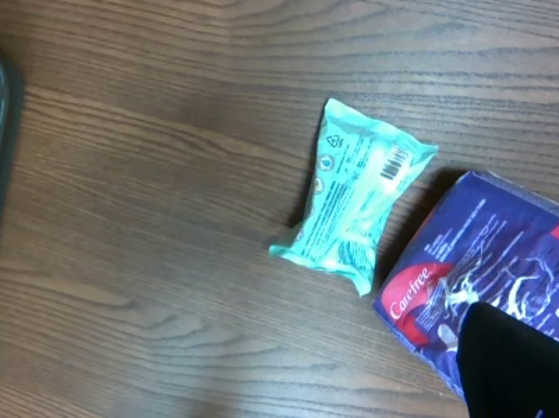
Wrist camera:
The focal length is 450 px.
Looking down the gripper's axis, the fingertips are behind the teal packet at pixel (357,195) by 9 inches.
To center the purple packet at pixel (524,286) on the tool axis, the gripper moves 7 inches to the right and 4 inches down.
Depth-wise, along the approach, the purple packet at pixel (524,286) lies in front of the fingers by 5 inches.
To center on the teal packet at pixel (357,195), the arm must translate right.
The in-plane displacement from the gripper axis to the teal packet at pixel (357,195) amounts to 4 inches to the right and 4 inches down.
